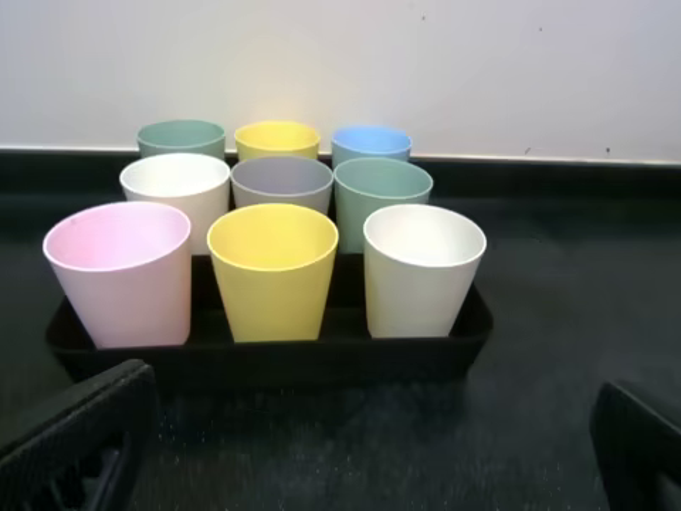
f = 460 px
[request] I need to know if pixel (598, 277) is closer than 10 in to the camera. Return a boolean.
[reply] false
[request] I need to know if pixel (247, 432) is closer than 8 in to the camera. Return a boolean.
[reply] false
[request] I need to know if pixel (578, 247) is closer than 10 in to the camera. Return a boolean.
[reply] false
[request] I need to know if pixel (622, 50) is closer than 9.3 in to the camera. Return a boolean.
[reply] false
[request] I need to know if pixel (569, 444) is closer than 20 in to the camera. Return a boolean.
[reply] true
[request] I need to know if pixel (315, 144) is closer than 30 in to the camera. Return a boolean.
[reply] true
